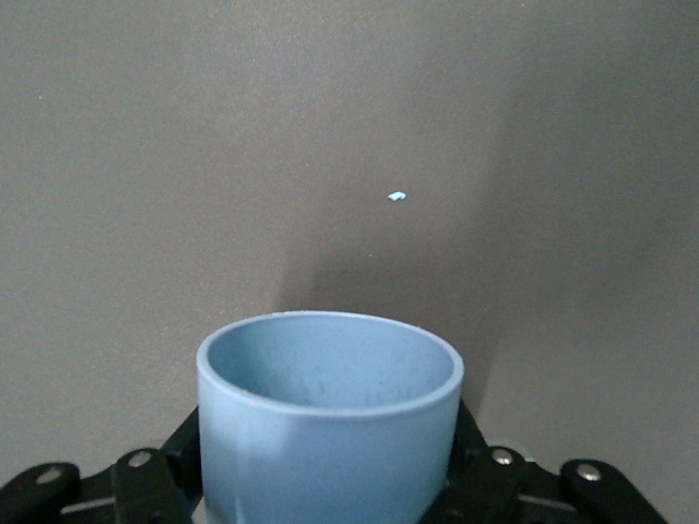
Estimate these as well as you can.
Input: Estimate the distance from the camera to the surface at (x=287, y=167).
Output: Around 18.7 centimetres.
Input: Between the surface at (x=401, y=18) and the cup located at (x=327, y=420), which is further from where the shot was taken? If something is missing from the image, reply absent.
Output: The surface at (x=401, y=18), it's more distant.
